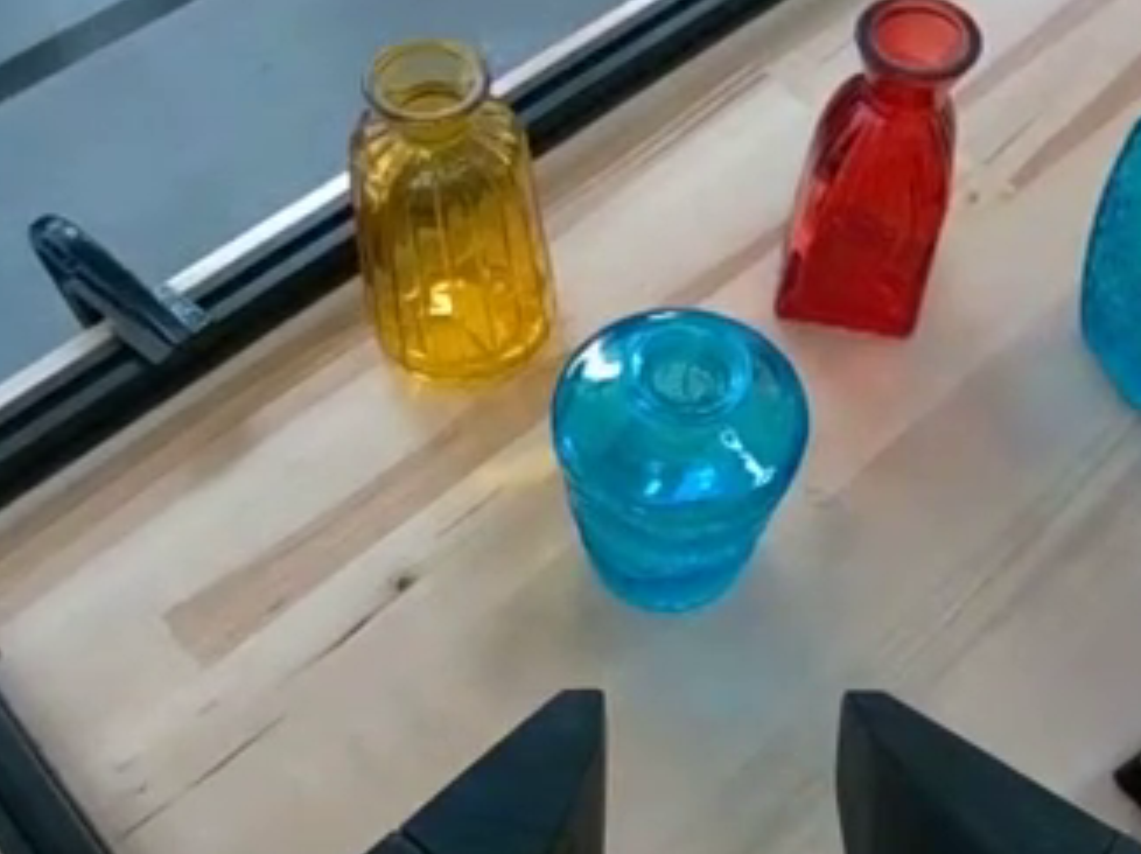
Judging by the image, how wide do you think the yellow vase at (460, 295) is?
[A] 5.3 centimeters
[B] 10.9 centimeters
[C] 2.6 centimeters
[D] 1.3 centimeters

[A]

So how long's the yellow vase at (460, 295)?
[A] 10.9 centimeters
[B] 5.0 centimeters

[A]

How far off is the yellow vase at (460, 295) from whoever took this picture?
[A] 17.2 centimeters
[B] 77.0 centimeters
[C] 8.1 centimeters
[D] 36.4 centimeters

[D]

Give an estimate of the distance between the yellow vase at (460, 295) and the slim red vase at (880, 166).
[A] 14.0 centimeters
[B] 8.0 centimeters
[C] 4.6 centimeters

[A]

